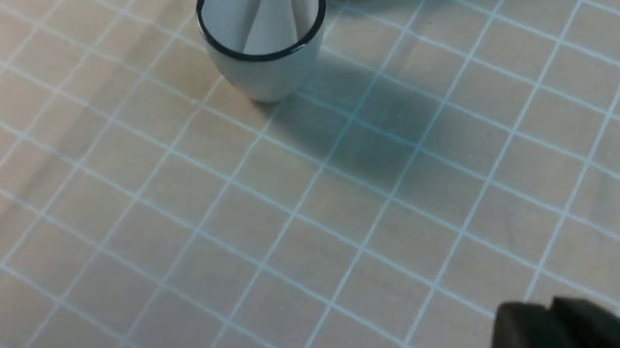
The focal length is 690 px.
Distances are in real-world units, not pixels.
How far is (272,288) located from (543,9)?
27.3 centimetres

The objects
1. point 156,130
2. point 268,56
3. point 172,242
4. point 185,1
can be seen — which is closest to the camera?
point 268,56

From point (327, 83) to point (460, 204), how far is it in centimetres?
12.2

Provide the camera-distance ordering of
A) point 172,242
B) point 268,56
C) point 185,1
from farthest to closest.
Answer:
point 185,1 > point 172,242 > point 268,56

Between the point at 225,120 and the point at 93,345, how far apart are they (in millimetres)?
166

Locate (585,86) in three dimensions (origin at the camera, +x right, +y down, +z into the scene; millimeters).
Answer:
(182, -58, 462)

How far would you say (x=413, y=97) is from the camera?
46.5 centimetres

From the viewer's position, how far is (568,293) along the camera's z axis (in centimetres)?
40.6

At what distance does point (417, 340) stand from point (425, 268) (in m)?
0.044

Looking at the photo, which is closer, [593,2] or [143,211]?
[143,211]

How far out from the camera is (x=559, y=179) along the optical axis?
435 mm

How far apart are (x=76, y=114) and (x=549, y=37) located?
0.330 m

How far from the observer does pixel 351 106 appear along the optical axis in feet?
1.521

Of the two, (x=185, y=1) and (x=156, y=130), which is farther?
(x=185, y=1)

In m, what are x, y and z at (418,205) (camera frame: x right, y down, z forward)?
(0.068, 0.020, 0.433)

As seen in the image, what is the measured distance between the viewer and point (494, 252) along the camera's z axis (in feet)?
1.370

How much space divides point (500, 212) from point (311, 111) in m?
0.139

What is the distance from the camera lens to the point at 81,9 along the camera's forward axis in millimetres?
509

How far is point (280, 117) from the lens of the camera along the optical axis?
46.3cm

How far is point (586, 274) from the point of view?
410 millimetres

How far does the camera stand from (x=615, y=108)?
0.455 metres

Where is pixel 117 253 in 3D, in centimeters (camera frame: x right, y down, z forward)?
(-12.0, 5.0, 42.8)

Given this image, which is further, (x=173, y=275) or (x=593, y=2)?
(x=593, y=2)
